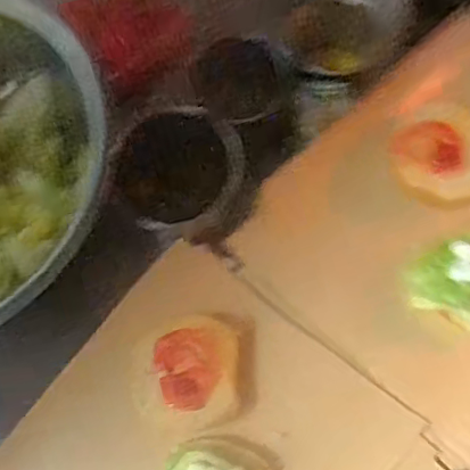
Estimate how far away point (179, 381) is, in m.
0.588
